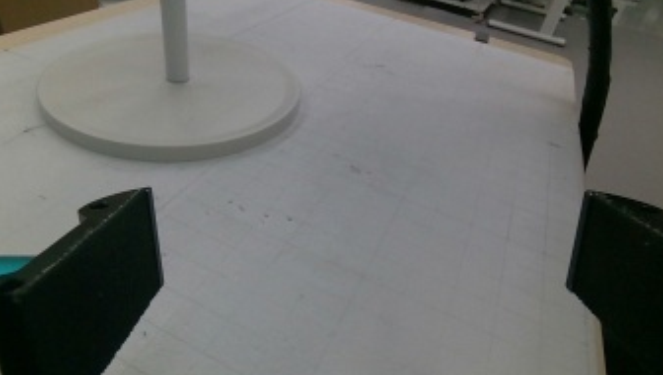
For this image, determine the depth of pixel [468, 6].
Close to 2910 millimetres.
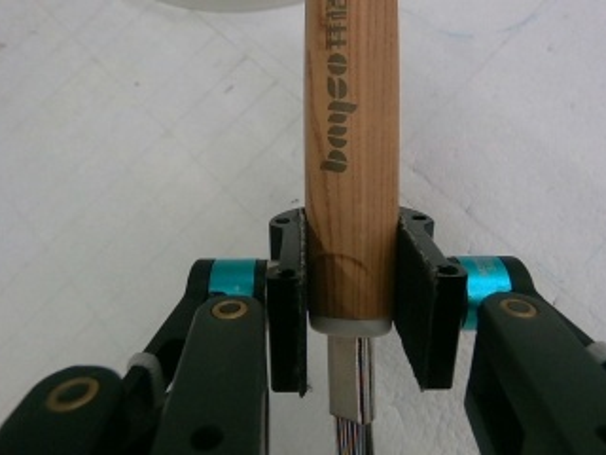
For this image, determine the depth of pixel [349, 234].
Close to 89 millimetres.
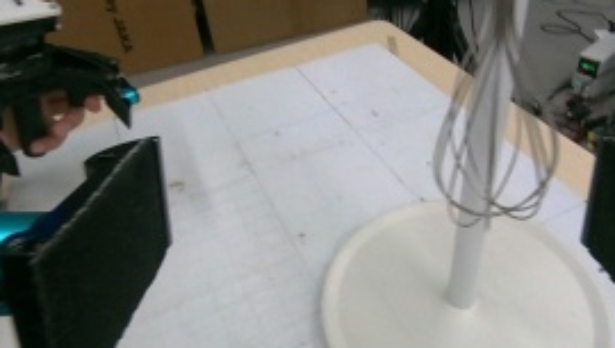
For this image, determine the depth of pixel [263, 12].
Close to 2132 millimetres.
